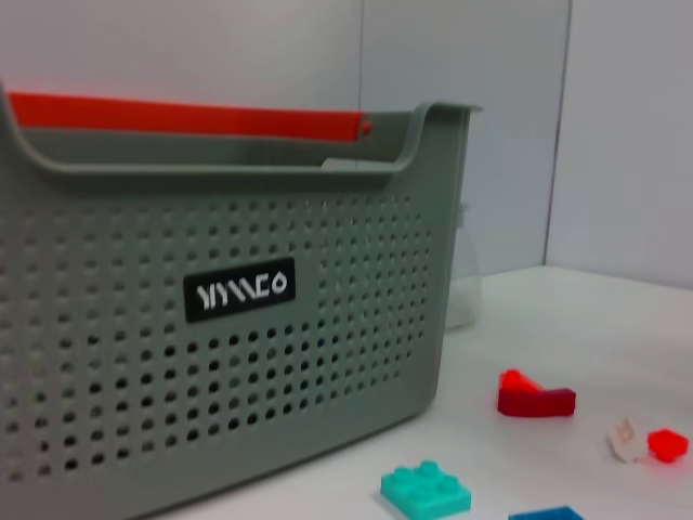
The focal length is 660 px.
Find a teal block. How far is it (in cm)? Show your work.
Location: (425, 489)
Edges: (389, 500), (460, 483)
Apparent size = sqrt((460 - 389)^2 + (500 - 483)^2) = 73 px
Actual size: about 3.5 cm
Depth = focal length * actual size / apparent size = 660 * 3.5 / 73 = 31.6 cm
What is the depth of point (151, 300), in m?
0.271
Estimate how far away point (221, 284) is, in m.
0.290
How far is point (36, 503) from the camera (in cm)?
26.0
